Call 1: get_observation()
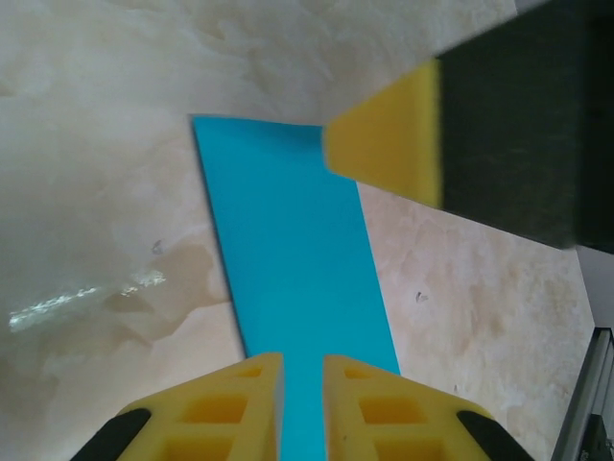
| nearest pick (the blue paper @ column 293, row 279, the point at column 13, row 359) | The point at column 13, row 359. |
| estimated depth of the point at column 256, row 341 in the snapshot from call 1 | 150 mm. |
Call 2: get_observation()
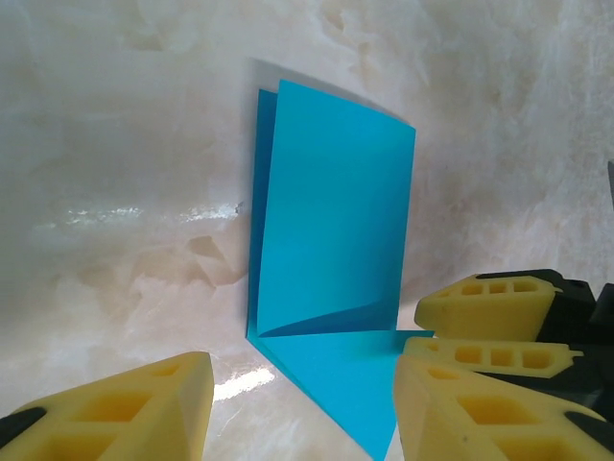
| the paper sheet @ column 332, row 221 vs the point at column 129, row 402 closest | The point at column 129, row 402. |
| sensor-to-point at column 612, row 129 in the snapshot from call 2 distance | 438 mm. |
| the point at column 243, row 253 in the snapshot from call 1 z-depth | 153 mm. |
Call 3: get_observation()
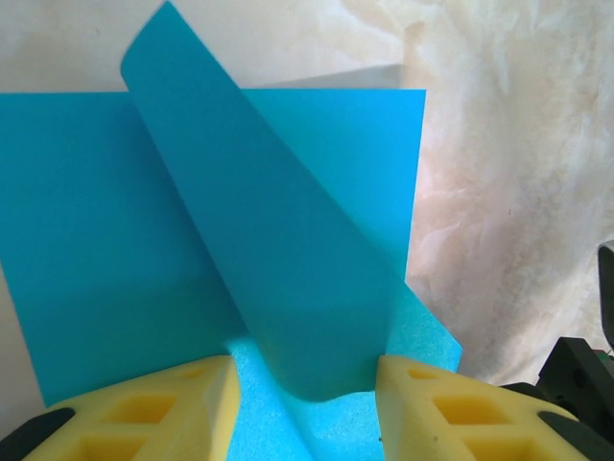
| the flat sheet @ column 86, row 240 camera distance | 65 mm. |
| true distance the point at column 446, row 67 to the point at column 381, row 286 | 70 mm. |
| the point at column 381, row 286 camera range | 85 mm. |
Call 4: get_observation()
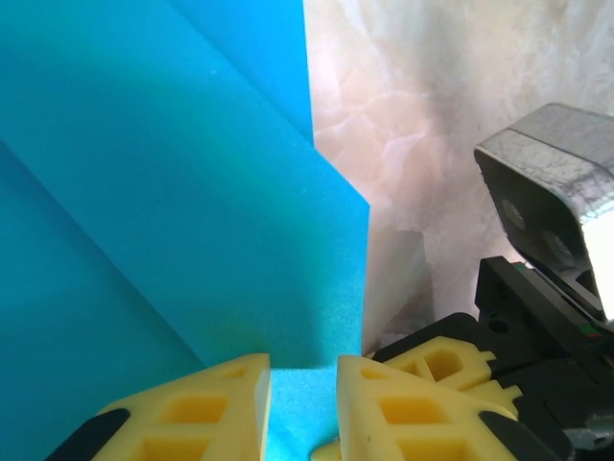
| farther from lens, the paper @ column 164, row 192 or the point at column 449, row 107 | The point at column 449, row 107. |
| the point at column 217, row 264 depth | 76 mm. |
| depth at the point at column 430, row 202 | 138 mm. |
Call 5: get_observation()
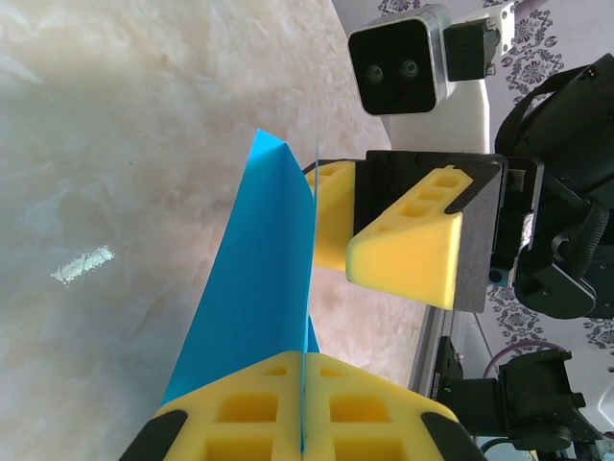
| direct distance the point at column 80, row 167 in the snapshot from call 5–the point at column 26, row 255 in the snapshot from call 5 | 46 mm. |
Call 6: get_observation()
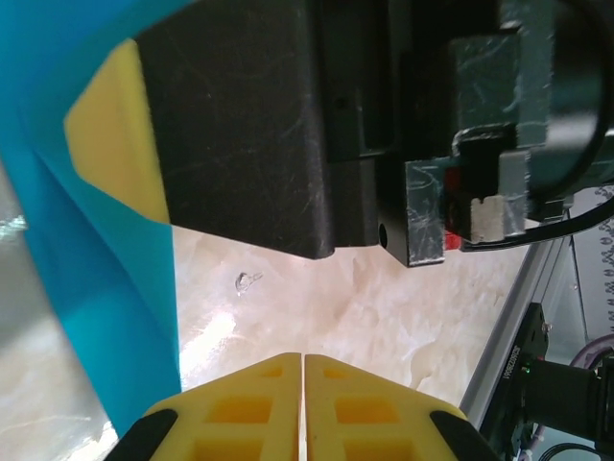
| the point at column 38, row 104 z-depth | 106 mm. |
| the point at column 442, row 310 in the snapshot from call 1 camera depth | 255 mm. |
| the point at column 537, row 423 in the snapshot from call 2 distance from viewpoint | 61 mm. |
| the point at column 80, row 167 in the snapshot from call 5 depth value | 168 mm. |
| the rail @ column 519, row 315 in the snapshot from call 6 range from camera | 402 mm. |
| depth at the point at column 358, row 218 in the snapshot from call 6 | 73 mm. |
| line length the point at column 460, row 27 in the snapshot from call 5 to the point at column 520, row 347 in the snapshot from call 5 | 752 mm. |
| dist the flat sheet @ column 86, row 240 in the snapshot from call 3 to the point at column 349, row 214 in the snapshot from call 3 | 61 mm. |
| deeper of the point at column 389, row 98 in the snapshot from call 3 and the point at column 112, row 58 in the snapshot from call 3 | The point at column 389, row 98 in the snapshot from call 3. |
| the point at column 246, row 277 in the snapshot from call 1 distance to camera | 152 mm. |
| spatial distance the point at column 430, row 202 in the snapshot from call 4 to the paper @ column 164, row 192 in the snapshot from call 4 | 101 mm. |
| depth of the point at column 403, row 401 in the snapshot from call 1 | 71 mm. |
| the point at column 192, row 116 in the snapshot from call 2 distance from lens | 133 mm. |
